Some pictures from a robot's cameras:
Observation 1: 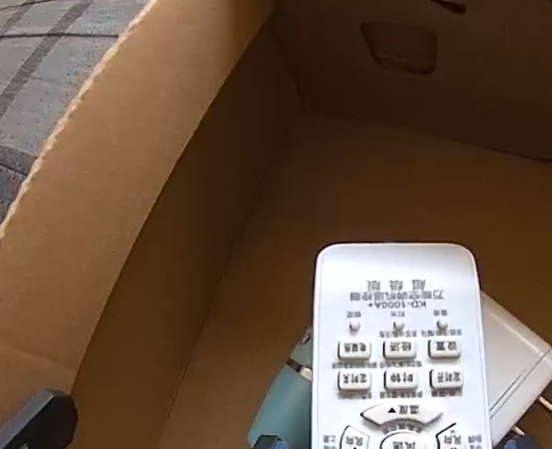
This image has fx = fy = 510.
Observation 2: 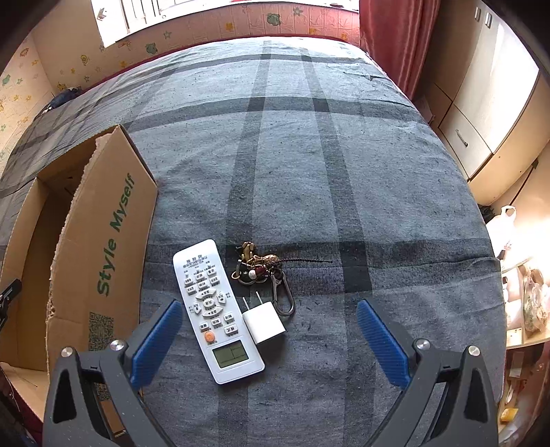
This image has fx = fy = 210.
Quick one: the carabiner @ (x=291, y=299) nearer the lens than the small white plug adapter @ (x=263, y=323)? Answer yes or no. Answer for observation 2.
no
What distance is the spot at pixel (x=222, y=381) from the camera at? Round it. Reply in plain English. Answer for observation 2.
The spot at pixel (x=222, y=381) lies at roughly 0.15 metres from the camera.
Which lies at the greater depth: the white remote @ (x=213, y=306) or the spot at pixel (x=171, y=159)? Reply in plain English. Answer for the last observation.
Comparing how far the white remote @ (x=213, y=306) and the spot at pixel (x=171, y=159) are from the camera, the farther is the spot at pixel (x=171, y=159).
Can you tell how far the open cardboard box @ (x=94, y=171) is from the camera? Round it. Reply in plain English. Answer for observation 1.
The z-distance from the camera to the open cardboard box @ (x=94, y=171) is 0.14 metres.
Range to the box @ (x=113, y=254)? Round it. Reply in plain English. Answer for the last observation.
In camera coordinates, the box @ (x=113, y=254) has a depth of 0.15 metres.
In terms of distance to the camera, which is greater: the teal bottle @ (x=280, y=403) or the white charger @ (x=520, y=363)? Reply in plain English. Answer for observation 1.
Between the white charger @ (x=520, y=363) and the teal bottle @ (x=280, y=403), the one that lies farther from the camera is the teal bottle.
